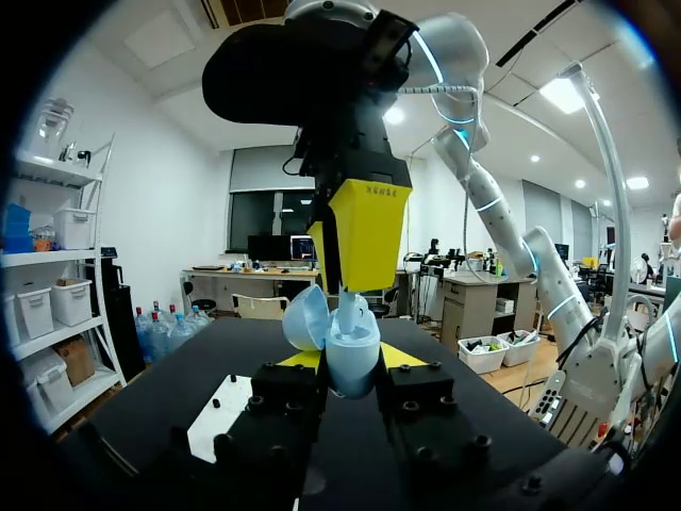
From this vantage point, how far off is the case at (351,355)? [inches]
3.7
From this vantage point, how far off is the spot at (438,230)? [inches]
118.9
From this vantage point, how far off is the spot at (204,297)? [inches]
102.2
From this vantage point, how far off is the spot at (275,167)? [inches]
116.2
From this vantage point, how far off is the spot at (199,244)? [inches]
100.4
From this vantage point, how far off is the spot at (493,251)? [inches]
96.5
